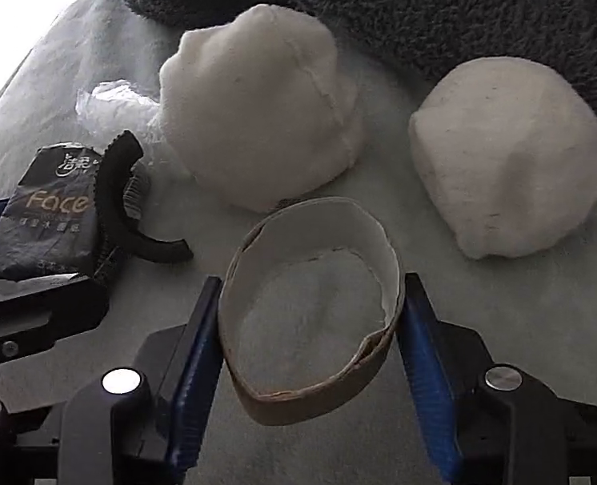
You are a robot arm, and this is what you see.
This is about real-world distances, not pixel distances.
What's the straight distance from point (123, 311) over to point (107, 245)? Roughly 2.6 cm.
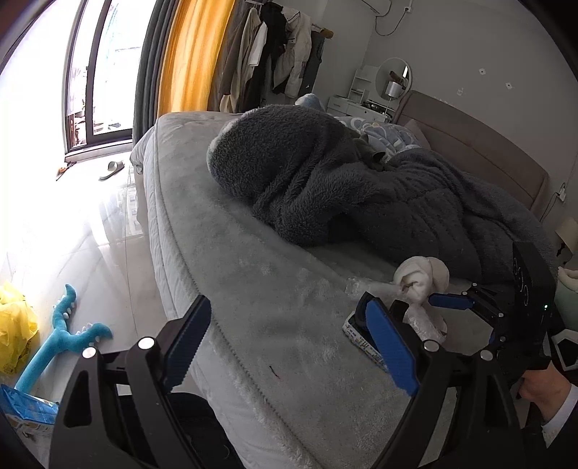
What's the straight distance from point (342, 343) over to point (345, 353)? Roughly 1.2 cm.
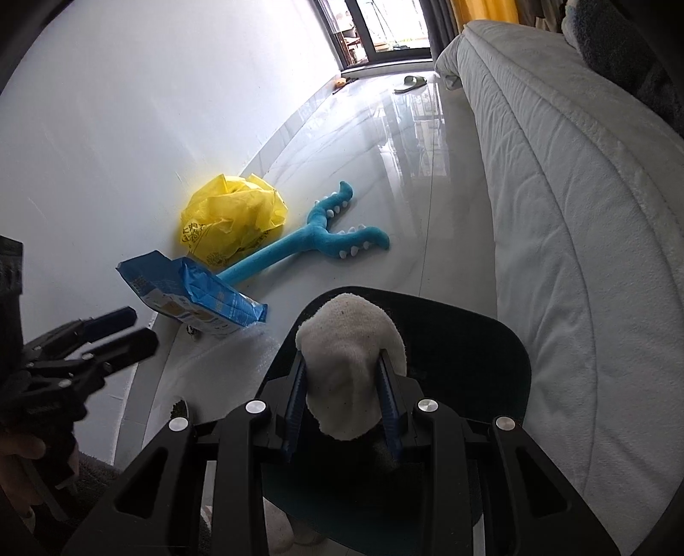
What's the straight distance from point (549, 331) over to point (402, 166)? Roughly 76.5 cm.
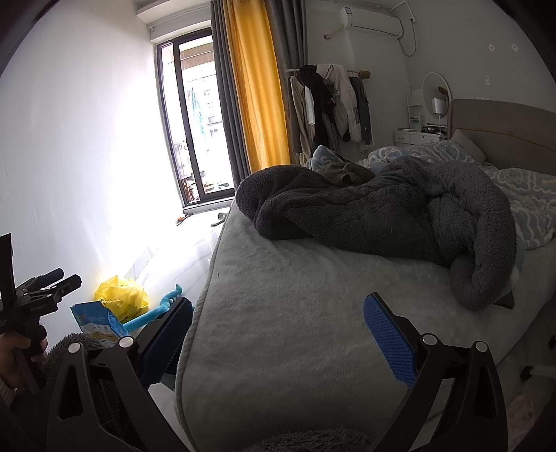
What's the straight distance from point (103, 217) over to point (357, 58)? Roughly 285.8 cm.
